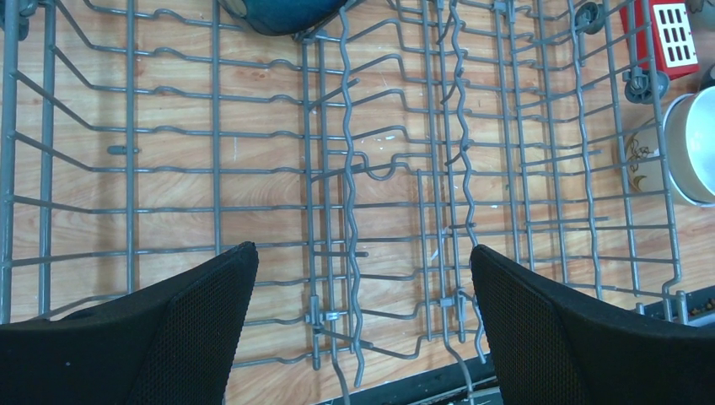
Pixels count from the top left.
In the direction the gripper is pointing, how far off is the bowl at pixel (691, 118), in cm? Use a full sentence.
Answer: The remaining forward travel before the fingers are even with the bowl at pixel (691, 118) is 20.2 cm.
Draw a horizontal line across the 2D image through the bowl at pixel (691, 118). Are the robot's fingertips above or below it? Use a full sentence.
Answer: In the 2D image, the robot's fingertips are below the bowl at pixel (691, 118).
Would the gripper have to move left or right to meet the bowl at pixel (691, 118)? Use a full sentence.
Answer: The lateral correction needed for the bowl at pixel (691, 118) is to the right.
